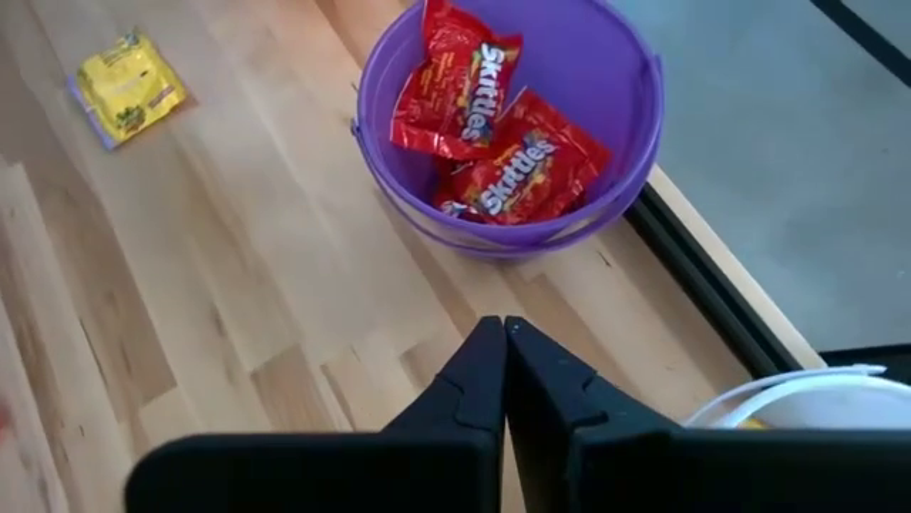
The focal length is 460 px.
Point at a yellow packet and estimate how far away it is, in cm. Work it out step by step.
Location: (128, 90)
Edge pixels: (87, 113), (164, 62)
Apparent size = sqrt((164 - 87)^2 + (113 - 62)^2) = 92 px
Actual size ≈ 7.3 cm
Distance from the camera = focal length * actual size / apparent size = 460 * 7.3 / 92 = 36.5 cm
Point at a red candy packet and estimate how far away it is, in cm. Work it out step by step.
Location: (453, 93)
Edge pixels: (416, 71), (505, 96)
Apparent size = sqrt((505 - 416)^2 + (96 - 71)^2) = 92 px
Actual size ≈ 5.2 cm
Distance from the camera = focal length * actual size / apparent size = 460 * 5.2 / 92 = 26.0 cm
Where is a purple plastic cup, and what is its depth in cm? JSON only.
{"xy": [590, 66], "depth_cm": 25.9}
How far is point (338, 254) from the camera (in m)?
0.327
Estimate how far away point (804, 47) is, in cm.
133.3
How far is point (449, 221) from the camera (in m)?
0.207
